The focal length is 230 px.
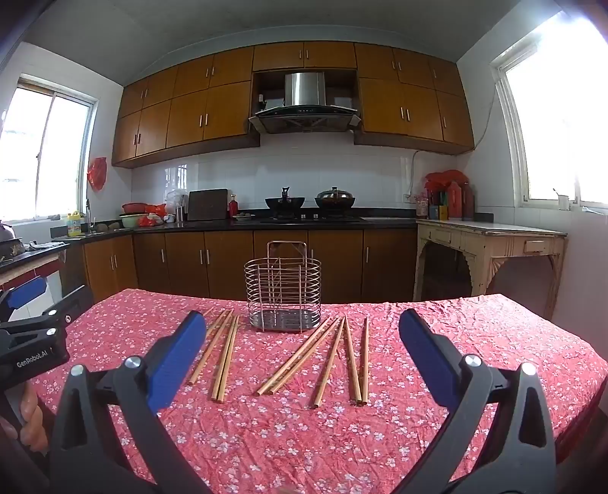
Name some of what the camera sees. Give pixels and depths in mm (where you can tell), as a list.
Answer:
- wire utensil basket [283, 287]
- red floral cloth [288, 437]: 193 mm

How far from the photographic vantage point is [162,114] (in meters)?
1.656

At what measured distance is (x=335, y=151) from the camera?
201.3cm

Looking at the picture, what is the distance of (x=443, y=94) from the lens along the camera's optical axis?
1.501m

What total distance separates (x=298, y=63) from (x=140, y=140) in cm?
165.1

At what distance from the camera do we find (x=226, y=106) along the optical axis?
1628mm

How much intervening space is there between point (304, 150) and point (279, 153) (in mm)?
234

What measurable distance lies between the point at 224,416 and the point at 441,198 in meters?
2.247

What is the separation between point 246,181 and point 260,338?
6.286ft

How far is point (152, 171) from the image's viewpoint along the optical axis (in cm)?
213.0

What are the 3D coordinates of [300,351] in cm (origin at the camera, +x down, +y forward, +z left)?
(17.3, 36.3, 0.4)

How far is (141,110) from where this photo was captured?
1.649m

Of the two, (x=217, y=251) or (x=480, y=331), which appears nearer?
(x=480, y=331)

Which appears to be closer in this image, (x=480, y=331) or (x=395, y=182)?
(x=480, y=331)

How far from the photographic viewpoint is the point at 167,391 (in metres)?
0.064

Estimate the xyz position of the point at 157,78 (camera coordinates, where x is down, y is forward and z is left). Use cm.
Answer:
(-176.4, 158.5, 151.4)

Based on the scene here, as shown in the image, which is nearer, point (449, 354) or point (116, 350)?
point (449, 354)

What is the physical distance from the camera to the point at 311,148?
2021 millimetres
